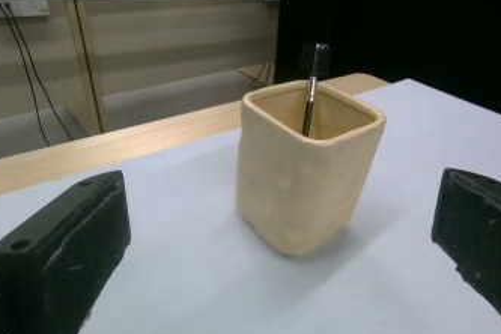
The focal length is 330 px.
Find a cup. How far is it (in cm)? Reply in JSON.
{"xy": [303, 173], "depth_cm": 20.1}
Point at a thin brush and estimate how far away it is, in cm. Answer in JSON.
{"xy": [319, 51], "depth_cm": 25.7}
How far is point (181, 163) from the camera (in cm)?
34.1
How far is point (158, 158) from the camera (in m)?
0.345
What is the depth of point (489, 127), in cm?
47.2
